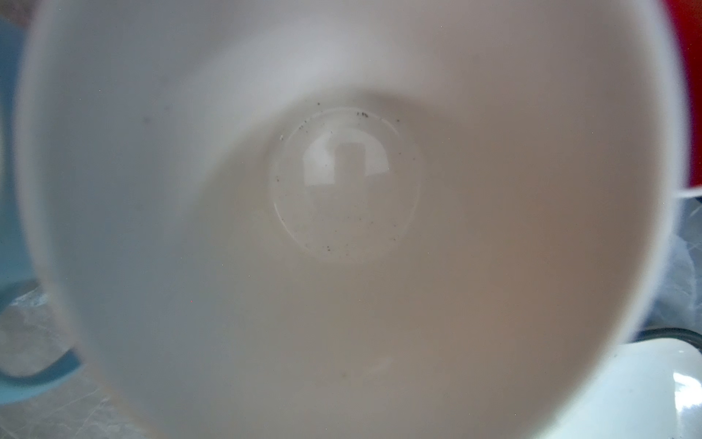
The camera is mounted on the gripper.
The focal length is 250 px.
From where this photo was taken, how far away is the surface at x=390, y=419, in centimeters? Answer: 5.6 cm.
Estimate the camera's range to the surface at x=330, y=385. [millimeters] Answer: 70 mm.
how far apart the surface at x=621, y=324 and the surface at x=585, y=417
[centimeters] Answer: 21.0 cm.
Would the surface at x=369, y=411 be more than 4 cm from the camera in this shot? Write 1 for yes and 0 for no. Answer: 1
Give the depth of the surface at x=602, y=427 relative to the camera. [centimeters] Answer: 17.6 cm.
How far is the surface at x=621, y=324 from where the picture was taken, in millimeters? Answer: 47 mm.
